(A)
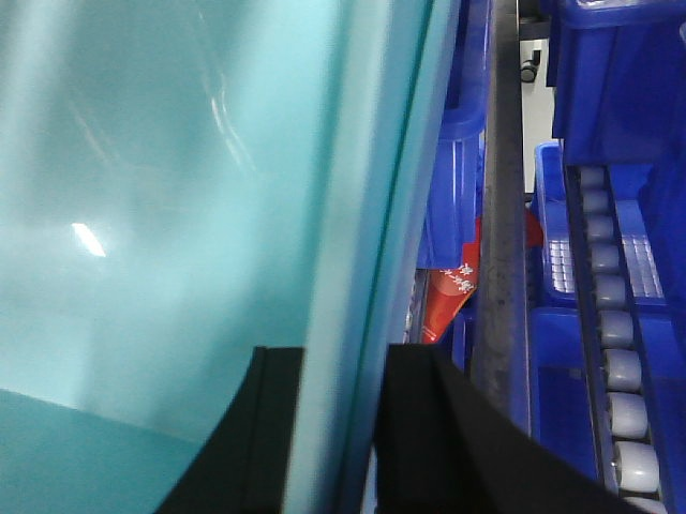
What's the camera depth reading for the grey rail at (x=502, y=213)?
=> 44.7 centimeters
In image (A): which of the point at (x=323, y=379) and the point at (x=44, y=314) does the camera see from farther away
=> The point at (x=44, y=314)
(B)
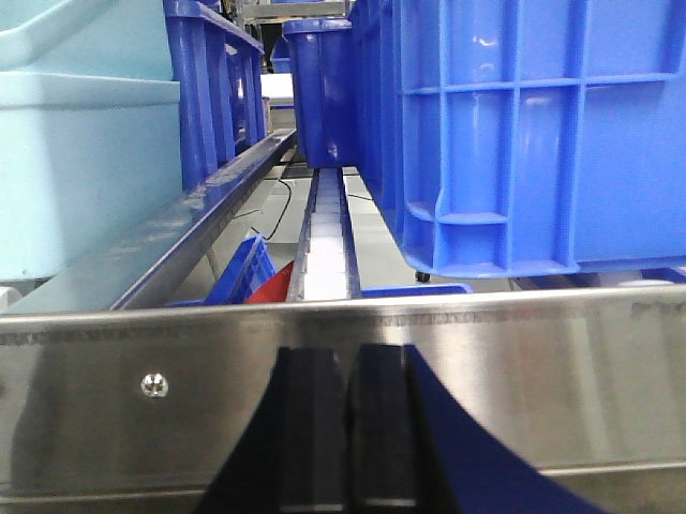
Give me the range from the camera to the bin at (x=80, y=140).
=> 28.8 centimeters
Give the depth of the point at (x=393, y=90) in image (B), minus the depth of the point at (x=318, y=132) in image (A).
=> 7.2 centimeters
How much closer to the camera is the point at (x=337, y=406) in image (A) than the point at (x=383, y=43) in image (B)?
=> 24.3 centimeters
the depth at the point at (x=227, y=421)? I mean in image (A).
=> 8.5 centimeters
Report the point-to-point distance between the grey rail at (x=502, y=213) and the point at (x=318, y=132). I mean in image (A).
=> 27.6 centimeters
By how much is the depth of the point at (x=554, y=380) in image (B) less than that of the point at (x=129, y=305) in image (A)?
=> 3.0 centimeters
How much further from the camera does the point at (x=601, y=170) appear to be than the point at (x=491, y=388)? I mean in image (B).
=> 4.3 centimeters
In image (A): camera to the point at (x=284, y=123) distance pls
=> 21.3 centimeters
